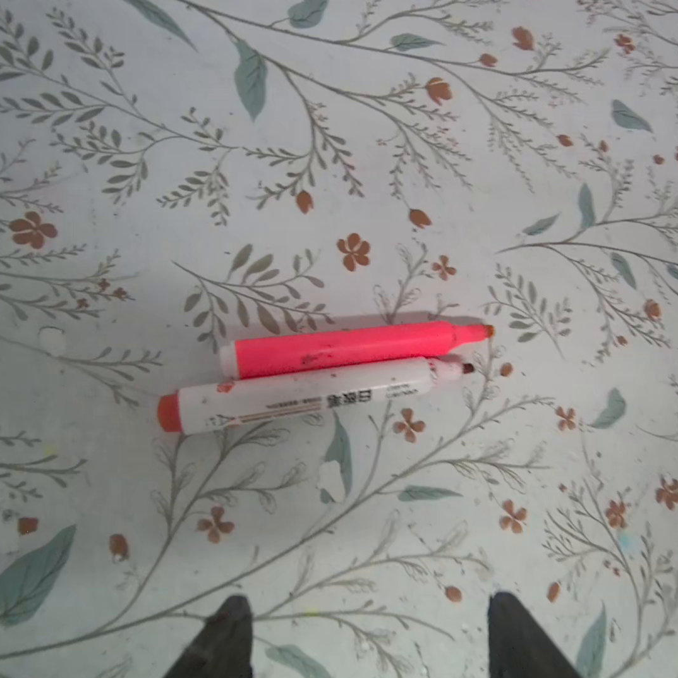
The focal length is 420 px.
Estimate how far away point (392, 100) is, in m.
0.221
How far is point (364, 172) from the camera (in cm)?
20.9
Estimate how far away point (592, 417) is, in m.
0.217
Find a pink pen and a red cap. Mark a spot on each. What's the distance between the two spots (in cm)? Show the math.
Pink pen: pixel (265, 356), depth ≈ 16.6 cm
Red cap: pixel (168, 404), depth ≈ 15.5 cm
Gap across the image ≈ 3.6 cm
Depth gap = 16.6 − 15.5 = 1.1 cm
Distance = √(gap across the image² + depth gap²) = √(3.6² + 1.1²) = 3.8 cm
